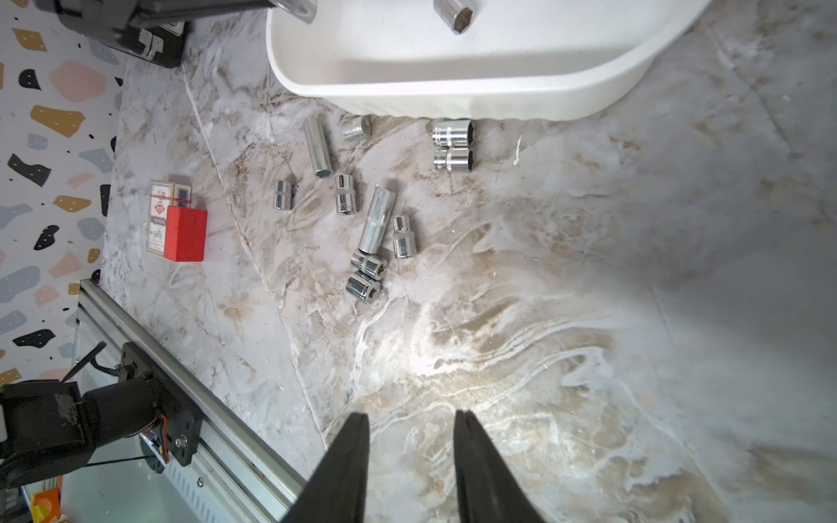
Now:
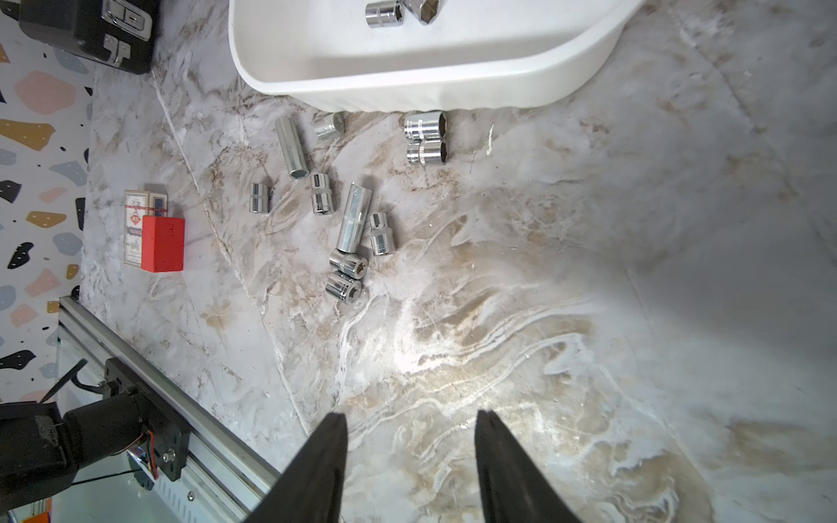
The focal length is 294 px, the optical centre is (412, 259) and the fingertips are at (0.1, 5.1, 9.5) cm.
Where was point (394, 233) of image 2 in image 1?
[416, 237]
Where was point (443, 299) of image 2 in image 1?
[462, 305]
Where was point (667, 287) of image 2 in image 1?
[693, 307]
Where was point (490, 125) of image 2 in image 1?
[519, 135]
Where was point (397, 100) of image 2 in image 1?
[427, 107]
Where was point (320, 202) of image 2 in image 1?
[344, 203]
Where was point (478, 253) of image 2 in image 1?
[499, 261]
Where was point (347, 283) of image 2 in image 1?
[367, 283]
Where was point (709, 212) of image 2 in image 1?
[740, 234]
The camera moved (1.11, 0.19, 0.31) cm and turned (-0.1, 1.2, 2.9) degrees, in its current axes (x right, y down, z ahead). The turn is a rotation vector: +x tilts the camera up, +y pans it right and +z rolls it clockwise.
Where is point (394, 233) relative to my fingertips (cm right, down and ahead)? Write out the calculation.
Match in image 1: (416, 237)
Lens distortion: small
Without the rotation = (416, 237) rotated by (0.1, -1.2, -2.9) degrees = (409, 236)
Shift in x = 409 - 394 = 15 px
Pixels from centre = 409 - 412 = -3 px
Depth = (focal length * move right - pixels from centre * move ahead) / shift = (294 * 1.11 - (-3) * 0.31) / 15 = (326.34 - (-0.93)) / 15 = 327.27 / 15 = 21.8 cm
Right of the camera = (x - centre x) * depth / focal length = (394 - 412) * 21.8 / 294 = -1.3 cm
Down from the camera = (y - centre y) * depth / focal length = (233 - 259) * 21.8 / 294 = -1.9 cm
Offset = (right, down, depth) - fingertips = (-1.3, -1.9, 21.8) - (0.1, 5.1, 9.5) = (-1.4, -7.0, 12.3) cm
Would closing now pinch that exact spot? no
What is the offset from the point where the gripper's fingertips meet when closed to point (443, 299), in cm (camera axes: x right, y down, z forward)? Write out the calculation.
Match in image 1: (462, 305)
Lens distortion: small
Without the rotation = (462, 305) rotated by (0.1, -1.2, -2.9) degrees = (458, 302)
Shift in x = 458 - 443 = 15 px
Pixels from centre = 458 - 412 = 46 px
Depth = (focal length * move right - pixels from centre * move ahead) / shift = (294 * 1.11 - 46 * 0.31) / 15 = (326.34 - 14.26) / 15 = 312.08 / 15 = 20.8 cm
Right of the camera ~ 2.2 cm
Down from the camera ~ 2.6 cm
Offset = (right, down, depth) - fingertips = (2.2, 2.6, 20.8) - (0.1, 5.1, 9.5) = (2.1, -2.5, 11.3) cm
Would closing now pinch that exact spot? no
